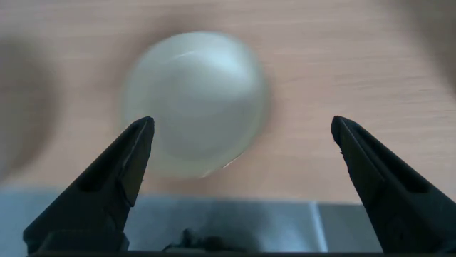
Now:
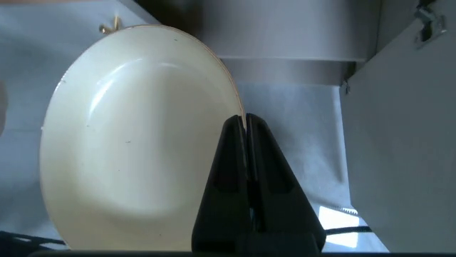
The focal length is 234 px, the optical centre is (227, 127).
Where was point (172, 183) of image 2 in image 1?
out of view
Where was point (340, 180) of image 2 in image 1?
out of view
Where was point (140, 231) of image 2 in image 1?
out of view
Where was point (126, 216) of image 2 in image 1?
out of view
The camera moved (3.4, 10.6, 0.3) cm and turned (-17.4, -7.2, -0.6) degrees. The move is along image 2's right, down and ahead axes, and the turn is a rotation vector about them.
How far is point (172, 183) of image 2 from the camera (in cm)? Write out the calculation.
Same point in image 1: out of view, so can't triangulate
Estimated depth ~ 17.9 cm
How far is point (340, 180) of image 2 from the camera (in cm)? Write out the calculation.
Same point in image 1: out of view, so can't triangulate
Estimated depth ~ 90.4 cm
